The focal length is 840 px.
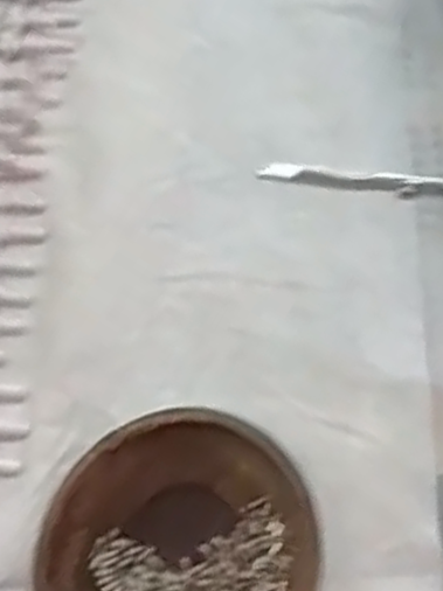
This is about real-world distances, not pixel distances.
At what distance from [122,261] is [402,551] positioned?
181mm

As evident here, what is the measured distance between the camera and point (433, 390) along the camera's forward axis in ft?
1.243

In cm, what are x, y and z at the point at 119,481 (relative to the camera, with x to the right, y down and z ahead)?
(-4.2, 7.8, 38.0)

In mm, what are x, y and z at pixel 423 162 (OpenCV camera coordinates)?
(103, -67, 416)

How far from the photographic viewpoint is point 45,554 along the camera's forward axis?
0.373 metres

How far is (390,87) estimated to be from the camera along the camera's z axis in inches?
16.82

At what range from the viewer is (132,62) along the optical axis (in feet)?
1.466

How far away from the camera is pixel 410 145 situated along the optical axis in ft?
1.376

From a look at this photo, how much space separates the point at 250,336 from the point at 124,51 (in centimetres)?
17.1

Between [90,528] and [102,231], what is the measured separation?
0.133 meters

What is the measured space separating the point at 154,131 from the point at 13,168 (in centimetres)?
7.1

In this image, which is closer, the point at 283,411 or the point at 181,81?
the point at 283,411

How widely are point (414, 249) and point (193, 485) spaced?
147 mm

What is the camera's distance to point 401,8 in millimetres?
435

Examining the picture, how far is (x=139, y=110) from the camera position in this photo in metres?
0.436

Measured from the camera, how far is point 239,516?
37.4 cm

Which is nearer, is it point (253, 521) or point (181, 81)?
point (253, 521)

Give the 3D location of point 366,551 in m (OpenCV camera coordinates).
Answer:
(0.062, 0.107, 0.367)

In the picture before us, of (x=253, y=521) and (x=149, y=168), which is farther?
(x=149, y=168)

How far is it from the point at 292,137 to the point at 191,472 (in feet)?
0.559

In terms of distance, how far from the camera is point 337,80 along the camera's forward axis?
432 mm
